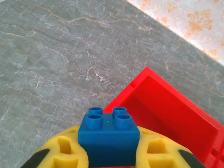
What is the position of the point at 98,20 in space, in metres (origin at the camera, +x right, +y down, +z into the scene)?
(-0.036, -0.145, 0.318)

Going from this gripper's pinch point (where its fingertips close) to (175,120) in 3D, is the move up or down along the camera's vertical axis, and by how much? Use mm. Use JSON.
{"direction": "down", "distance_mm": 19}

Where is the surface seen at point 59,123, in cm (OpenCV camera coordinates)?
(-8.4, 6.2, 21.1)

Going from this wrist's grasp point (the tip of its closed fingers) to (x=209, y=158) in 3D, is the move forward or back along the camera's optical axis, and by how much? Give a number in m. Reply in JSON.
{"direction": "forward", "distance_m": 0.045}

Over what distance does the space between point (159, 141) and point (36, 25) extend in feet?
1.074

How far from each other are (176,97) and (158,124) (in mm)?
78

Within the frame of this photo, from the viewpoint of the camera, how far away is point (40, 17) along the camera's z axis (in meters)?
0.302

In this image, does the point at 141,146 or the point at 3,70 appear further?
the point at 3,70

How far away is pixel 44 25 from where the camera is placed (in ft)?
0.964

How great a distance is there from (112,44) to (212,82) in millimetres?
223

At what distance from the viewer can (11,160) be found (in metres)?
0.183

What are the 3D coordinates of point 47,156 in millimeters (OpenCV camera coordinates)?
(-28, 31, 57)

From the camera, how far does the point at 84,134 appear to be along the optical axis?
0.221 feet

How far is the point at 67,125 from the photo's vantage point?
210 mm

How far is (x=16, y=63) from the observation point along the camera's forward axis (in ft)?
0.808

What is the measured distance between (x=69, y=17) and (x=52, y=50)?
3.90 inches

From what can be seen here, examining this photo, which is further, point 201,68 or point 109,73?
point 201,68

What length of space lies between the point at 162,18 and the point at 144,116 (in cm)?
26.8

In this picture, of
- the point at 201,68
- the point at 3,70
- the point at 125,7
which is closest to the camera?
the point at 3,70

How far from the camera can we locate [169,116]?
200 millimetres

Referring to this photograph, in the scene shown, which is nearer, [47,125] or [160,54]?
[47,125]

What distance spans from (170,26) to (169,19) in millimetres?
17

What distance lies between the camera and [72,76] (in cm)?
24.8

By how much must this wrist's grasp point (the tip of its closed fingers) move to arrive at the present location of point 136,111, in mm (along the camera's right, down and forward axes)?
(38, 13, 135)

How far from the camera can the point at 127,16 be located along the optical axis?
337mm

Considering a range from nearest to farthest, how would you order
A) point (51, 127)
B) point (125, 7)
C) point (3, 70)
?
point (51, 127) < point (3, 70) < point (125, 7)

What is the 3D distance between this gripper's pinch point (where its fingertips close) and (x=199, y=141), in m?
0.132
